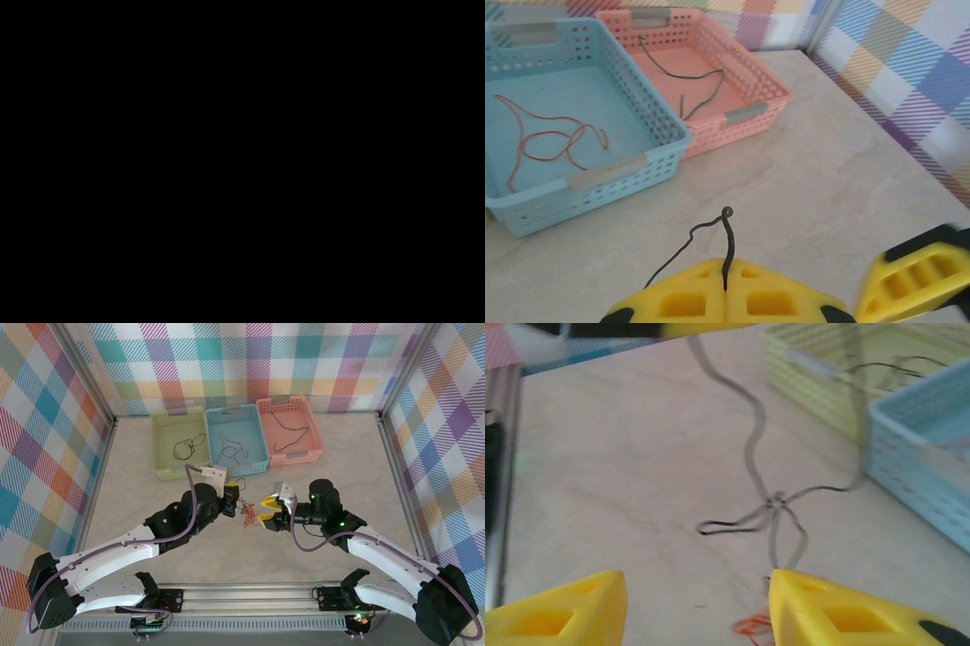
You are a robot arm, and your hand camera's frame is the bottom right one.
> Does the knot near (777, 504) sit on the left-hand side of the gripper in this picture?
nope
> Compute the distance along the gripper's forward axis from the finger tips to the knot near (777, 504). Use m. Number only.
0.227
